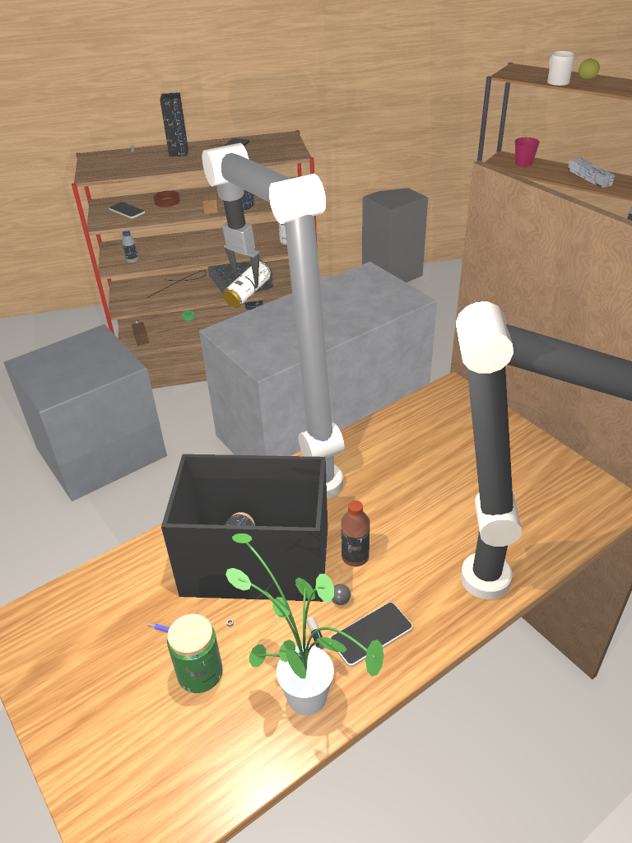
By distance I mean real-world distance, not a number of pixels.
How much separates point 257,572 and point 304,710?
0.279 meters

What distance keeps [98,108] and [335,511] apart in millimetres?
2417

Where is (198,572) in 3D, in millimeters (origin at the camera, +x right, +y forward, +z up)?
(-235, 1460, -302)

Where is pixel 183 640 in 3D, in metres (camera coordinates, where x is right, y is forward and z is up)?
(-0.234, 1.282, -0.384)

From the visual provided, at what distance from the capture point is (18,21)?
115.90 inches

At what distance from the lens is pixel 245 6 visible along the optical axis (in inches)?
120.78

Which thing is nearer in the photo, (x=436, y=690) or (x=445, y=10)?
(x=436, y=690)

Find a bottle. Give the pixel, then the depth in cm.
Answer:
(355, 535), 149.6 cm

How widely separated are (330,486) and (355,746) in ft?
2.667

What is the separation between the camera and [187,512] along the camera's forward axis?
154.0cm

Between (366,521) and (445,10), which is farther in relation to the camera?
(445,10)

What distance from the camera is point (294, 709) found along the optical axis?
4.297 feet

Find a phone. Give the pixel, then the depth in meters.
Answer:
(370, 629), 1.435 meters

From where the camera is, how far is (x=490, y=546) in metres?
1.411

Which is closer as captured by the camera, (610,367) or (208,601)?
(610,367)

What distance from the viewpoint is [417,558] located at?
1574mm

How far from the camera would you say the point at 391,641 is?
4.644 feet

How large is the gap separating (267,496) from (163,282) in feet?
6.145

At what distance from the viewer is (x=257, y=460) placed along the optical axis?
4.962 ft
